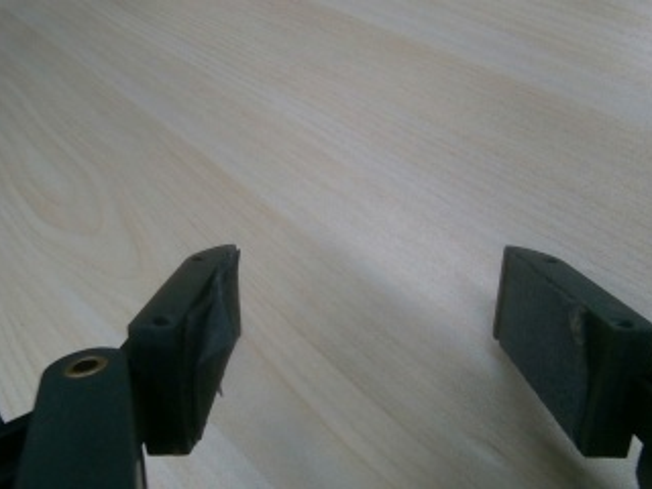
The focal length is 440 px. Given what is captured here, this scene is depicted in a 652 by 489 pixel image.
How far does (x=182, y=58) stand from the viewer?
198 mm

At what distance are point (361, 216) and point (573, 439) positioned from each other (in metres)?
0.085

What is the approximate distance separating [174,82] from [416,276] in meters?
0.139

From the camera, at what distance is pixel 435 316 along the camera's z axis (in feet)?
0.398

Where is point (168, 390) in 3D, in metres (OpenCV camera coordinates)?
(-0.024, 0.022, 0.067)

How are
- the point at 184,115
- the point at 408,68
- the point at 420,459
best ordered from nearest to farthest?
1. the point at 420,459
2. the point at 408,68
3. the point at 184,115

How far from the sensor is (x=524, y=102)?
14.0cm

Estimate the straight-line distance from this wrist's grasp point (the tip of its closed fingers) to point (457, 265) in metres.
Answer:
0.031

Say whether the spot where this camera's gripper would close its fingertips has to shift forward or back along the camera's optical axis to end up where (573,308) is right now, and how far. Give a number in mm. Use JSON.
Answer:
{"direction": "back", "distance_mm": 42}

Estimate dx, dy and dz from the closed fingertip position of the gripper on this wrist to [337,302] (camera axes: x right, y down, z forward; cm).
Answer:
(-0.6, 1.1, 1.9)

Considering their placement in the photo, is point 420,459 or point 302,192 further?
point 302,192

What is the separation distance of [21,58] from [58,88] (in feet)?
0.152

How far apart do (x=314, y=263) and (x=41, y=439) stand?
0.093 meters

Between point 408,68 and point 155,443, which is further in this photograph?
point 408,68

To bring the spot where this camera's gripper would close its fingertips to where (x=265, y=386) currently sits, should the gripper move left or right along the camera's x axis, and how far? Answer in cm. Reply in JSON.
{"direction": "left", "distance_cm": 2.6}

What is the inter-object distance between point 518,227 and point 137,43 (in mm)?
193

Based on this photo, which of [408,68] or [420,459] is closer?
[420,459]

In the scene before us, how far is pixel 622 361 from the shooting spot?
64 millimetres

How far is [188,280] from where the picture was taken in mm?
81

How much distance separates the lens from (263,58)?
0.599ft

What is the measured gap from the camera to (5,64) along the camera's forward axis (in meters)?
0.240

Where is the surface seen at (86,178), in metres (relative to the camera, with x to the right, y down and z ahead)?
(-0.100, -0.028, 0.184)

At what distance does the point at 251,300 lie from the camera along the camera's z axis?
139 millimetres

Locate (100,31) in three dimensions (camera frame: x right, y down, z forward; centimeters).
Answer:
(-11.6, -11.0, 22.7)

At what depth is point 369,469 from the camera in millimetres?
111

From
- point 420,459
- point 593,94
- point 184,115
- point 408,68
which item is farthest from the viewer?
point 184,115
